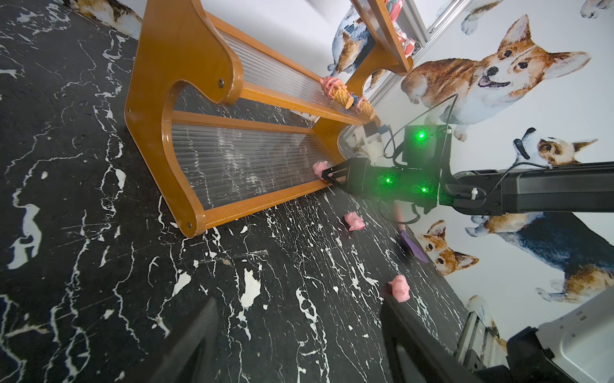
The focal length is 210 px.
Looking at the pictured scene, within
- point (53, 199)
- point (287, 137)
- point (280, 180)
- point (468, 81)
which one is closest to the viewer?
point (53, 199)

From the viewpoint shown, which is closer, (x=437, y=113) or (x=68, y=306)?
(x=68, y=306)

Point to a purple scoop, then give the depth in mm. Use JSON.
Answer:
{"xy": [412, 245], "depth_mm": 592}

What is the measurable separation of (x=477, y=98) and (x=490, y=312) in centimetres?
60.0

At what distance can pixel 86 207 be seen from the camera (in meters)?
0.197

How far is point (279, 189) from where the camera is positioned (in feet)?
1.301

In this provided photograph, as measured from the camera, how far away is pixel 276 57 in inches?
13.12

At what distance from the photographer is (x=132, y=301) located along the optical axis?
0.582ft

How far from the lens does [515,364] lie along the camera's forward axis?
0.343 m

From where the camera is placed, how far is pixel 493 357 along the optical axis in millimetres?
519

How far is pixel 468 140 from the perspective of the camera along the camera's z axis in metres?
0.682

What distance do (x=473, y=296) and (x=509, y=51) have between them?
68.4 centimetres

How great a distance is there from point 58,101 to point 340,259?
43.5cm

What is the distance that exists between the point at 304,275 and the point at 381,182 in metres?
0.200

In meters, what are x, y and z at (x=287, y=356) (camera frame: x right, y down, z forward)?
(-0.014, 0.170, 0.228)

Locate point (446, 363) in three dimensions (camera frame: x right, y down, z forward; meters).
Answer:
(0.042, 0.048, 0.062)

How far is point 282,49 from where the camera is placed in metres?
0.583

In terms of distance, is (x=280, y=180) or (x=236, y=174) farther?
(x=280, y=180)
